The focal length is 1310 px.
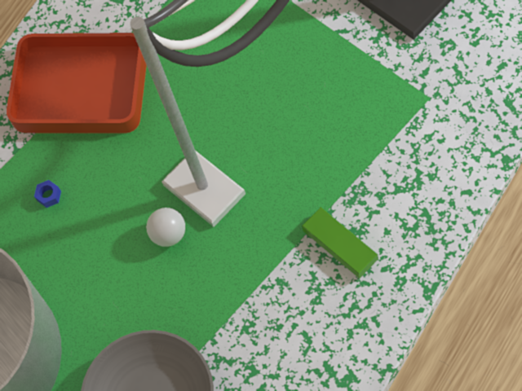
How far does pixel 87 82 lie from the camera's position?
1.556m

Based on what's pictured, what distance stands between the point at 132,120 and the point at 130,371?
0.968ft

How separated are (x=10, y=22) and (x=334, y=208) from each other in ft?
3.612

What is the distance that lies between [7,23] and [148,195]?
982mm

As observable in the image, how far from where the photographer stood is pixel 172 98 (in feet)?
4.184

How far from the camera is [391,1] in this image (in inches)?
60.43

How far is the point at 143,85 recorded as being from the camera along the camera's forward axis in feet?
5.061

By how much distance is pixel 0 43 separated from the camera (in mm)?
2344

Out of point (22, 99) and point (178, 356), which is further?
point (22, 99)

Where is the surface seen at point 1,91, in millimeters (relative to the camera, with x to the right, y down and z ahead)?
(-312, -125, 1571)

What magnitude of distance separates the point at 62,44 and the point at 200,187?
0.886ft

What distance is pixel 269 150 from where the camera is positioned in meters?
1.493

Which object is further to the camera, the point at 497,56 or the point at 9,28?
the point at 9,28

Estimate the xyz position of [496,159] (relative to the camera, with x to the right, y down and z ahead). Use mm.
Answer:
(262, -40, 1455)

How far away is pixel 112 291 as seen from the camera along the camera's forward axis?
4.745 ft

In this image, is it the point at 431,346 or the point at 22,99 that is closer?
the point at 22,99

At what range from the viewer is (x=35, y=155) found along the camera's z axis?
5.012 ft
